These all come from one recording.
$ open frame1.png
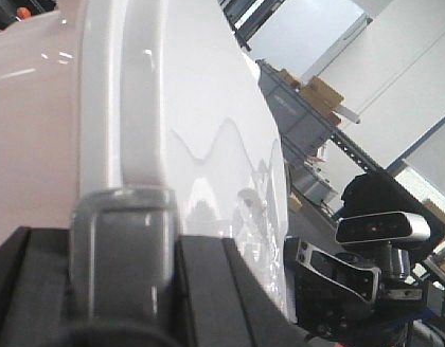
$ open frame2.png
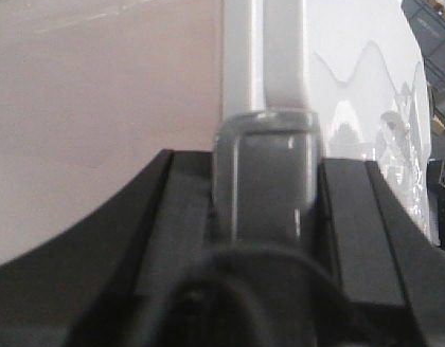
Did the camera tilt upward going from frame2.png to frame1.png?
Yes
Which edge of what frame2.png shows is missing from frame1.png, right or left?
Left
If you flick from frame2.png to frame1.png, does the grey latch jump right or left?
Left
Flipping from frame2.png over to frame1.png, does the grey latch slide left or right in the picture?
Left
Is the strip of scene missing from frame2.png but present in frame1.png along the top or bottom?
Top
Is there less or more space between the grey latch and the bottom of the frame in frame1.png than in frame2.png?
Less
